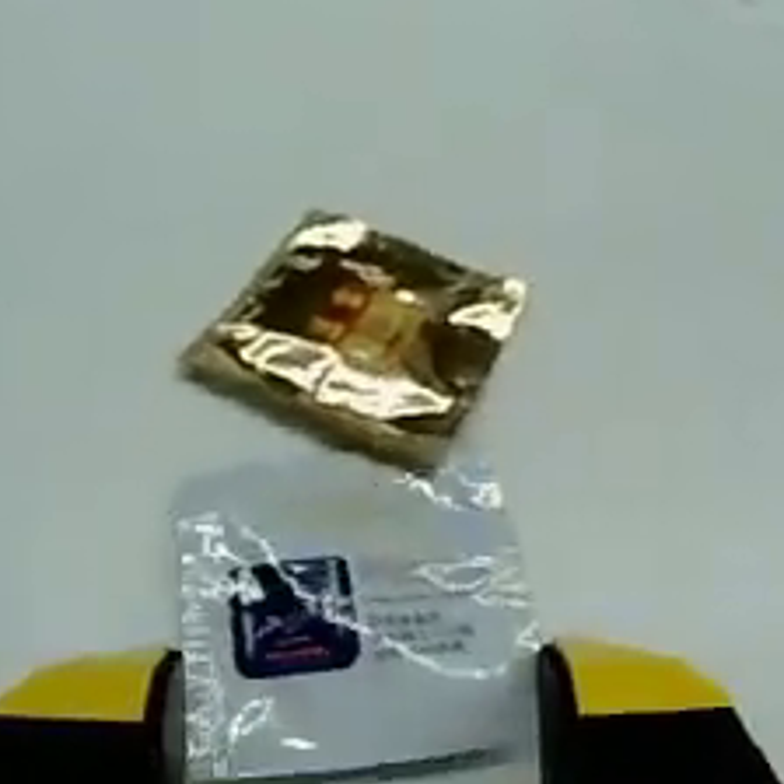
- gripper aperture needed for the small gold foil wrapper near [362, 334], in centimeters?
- About 6 cm across.
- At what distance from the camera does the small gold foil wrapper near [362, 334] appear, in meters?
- About 0.17 m from the camera.
